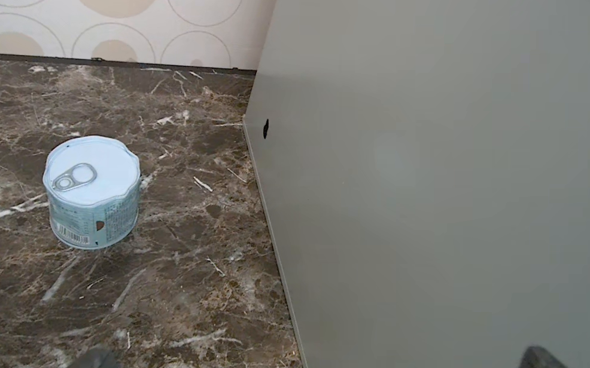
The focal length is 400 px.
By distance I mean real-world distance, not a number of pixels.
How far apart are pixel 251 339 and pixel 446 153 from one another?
0.838 feet

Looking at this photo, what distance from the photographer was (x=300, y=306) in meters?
0.38

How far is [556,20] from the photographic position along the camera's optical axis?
0.14 m

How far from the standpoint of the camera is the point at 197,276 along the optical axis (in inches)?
15.65

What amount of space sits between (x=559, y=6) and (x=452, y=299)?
13.2 cm

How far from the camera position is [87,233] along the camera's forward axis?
36.4 cm

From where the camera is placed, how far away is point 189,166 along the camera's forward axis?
0.47m

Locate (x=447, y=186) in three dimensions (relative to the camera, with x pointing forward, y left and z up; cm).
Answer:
(20.1, -7.8, -0.1)

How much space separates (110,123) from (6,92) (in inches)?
4.42

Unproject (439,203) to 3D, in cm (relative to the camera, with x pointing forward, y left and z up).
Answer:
(20.7, -7.6, -0.9)

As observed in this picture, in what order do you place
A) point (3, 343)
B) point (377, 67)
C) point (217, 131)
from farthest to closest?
point (217, 131)
point (3, 343)
point (377, 67)

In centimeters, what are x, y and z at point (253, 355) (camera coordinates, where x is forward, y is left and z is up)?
(36.9, 3.5, -13.9)

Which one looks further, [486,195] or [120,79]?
[120,79]

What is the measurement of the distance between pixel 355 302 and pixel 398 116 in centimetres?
12.9

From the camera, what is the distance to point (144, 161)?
0.46 meters

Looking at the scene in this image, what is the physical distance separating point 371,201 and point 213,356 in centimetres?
19.7

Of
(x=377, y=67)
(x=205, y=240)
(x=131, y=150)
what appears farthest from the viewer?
(x=131, y=150)

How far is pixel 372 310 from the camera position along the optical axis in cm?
27.1

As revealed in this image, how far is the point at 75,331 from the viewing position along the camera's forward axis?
34.2 centimetres

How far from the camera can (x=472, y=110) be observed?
0.18 meters

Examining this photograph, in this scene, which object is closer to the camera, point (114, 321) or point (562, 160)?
point (562, 160)

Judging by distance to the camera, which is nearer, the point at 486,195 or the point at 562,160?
the point at 562,160

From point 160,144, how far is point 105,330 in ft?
0.66
